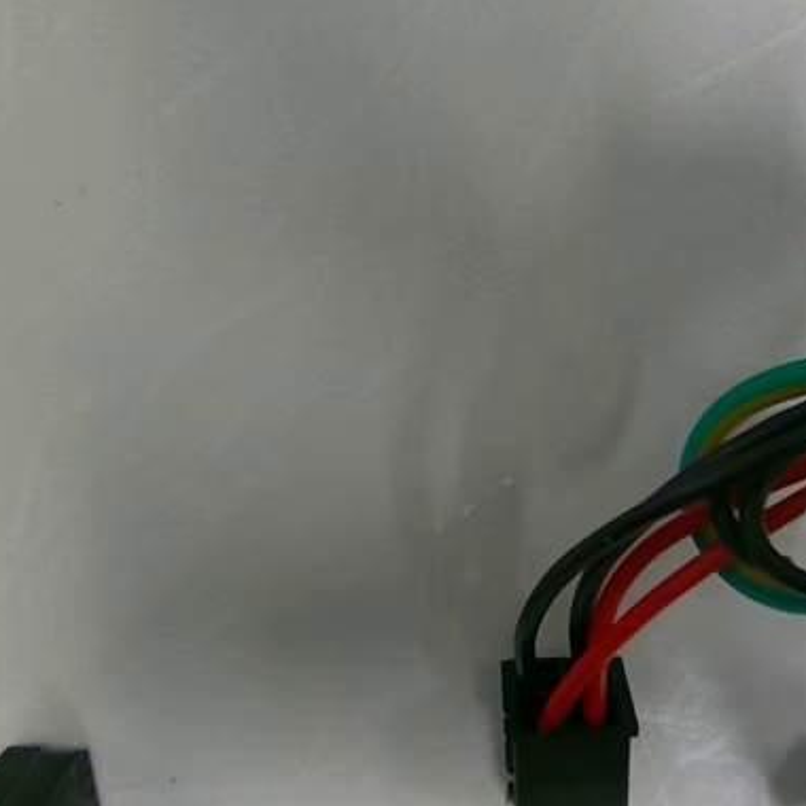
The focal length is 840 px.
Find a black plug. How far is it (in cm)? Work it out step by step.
Location: (575, 781)
Endpoints: (511, 777), (629, 771)
Span in pixels = √((629 − 511)² + (777 − 771)²) = 118 px
Real span ≈ 1.3 cm
Distance = focal length × real span / span in pixels = 840 × 1.3 / 118 = 9.3 cm
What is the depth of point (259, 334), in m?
0.09
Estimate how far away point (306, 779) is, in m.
0.10
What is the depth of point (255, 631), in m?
0.10
